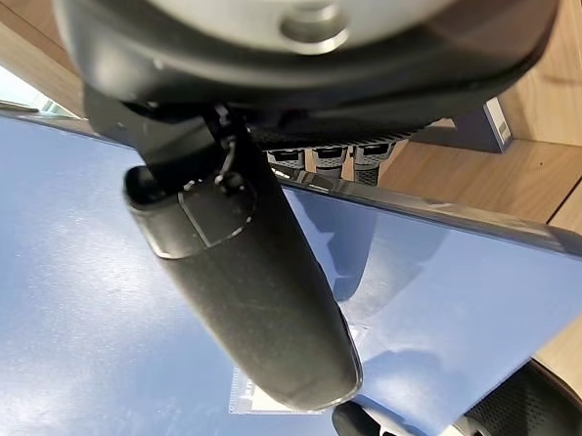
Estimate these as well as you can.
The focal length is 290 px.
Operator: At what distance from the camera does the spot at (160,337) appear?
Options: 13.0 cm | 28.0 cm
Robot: 13.0 cm
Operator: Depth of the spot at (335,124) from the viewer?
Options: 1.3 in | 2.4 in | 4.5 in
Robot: 2.4 in
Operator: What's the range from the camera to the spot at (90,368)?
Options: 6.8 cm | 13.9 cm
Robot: 13.9 cm
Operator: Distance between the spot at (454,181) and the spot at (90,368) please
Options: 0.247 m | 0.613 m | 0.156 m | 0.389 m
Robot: 0.613 m
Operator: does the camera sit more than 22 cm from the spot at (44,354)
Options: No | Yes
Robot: No
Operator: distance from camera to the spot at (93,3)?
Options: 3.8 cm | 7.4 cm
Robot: 3.8 cm
